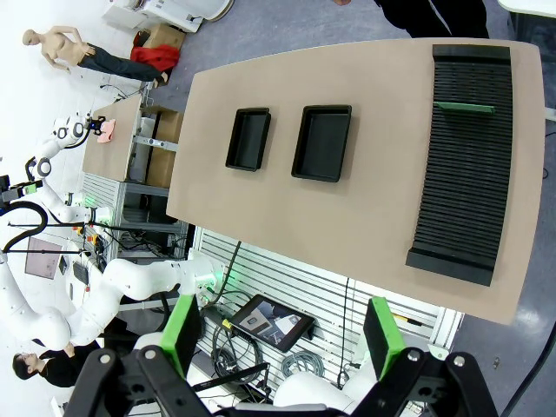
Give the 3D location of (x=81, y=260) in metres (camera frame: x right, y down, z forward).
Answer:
(-1.657, 0.367, 2.241)

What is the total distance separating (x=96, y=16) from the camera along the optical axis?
2.663m

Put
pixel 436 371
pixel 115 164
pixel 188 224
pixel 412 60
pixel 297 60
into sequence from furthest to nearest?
pixel 188 224
pixel 115 164
pixel 297 60
pixel 412 60
pixel 436 371

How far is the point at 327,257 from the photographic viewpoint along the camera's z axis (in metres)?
0.744

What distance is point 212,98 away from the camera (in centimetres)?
107.1

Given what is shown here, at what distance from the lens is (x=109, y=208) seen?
6.442 ft

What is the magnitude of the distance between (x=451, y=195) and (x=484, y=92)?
0.230 meters

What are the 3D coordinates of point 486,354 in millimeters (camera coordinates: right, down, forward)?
(1008, 664, 1156)

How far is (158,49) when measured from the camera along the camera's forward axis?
2.739 metres

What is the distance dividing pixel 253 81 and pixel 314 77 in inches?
9.56

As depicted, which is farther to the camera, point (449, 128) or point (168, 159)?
point (168, 159)

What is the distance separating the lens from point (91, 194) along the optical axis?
2.302m

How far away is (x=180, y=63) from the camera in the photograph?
292.8 cm

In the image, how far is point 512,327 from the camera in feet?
3.576

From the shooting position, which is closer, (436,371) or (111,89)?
(436,371)

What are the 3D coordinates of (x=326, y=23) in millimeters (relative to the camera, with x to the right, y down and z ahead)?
(329, -1306, 1806)

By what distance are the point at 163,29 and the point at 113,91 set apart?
1.013 metres

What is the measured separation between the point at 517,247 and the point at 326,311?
0.566 meters

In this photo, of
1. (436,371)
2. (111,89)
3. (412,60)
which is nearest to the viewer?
(436,371)

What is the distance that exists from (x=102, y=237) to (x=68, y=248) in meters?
0.923

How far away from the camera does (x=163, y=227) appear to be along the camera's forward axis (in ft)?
7.313

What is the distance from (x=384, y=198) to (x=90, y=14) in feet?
12.718
